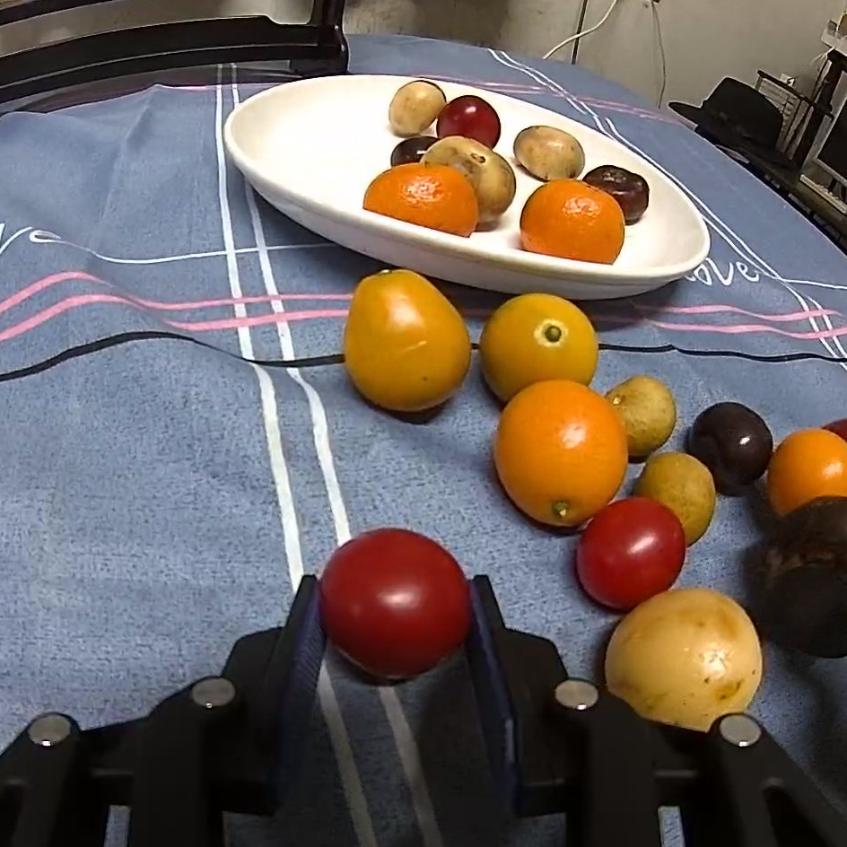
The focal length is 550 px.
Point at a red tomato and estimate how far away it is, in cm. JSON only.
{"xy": [393, 598], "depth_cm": 10.1}
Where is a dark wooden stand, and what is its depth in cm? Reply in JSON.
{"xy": [124, 33], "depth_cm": 30.1}
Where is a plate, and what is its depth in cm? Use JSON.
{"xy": [303, 150], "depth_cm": 26.7}
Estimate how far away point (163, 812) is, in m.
0.051
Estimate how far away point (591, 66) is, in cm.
97.7
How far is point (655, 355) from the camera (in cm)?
20.4
